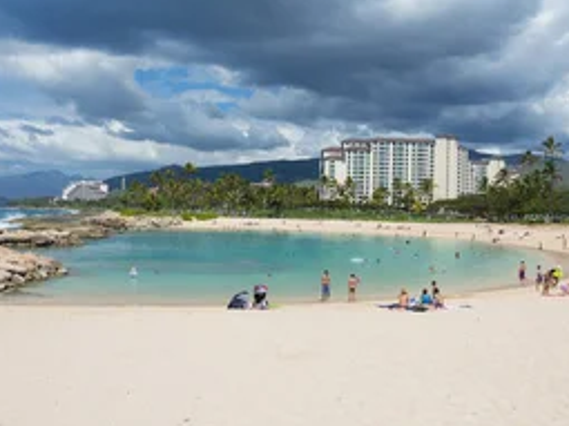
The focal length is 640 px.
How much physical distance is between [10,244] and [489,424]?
6408 cm

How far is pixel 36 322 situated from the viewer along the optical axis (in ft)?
67.7

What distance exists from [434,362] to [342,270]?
31.0 meters

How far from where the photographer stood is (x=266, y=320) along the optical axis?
19.8m

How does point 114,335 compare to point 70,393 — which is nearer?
point 70,393

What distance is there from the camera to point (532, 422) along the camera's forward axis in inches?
350

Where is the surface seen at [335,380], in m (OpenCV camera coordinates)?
(0.99, 3.09, 11.71)

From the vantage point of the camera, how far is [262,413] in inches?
388

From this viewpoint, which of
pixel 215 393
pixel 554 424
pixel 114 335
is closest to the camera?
pixel 554 424

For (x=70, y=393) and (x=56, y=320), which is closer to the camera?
(x=70, y=393)

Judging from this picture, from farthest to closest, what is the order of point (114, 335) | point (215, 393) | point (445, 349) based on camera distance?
point (114, 335)
point (445, 349)
point (215, 393)

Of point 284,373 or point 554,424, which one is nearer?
point 554,424

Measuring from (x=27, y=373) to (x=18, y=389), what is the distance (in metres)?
1.26

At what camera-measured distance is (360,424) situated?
915 centimetres

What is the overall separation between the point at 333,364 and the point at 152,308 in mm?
14014

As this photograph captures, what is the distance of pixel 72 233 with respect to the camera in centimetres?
8243

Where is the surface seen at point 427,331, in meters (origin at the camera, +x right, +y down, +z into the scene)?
(3.88, 3.20, 16.81)

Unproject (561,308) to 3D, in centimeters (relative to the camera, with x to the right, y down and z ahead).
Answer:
(940, 328, 2066)

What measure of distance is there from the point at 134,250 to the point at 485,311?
149 feet

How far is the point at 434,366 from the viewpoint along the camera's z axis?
1248cm

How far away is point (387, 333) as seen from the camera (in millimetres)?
16685

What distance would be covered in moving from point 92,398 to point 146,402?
0.99m

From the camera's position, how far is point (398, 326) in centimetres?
1788
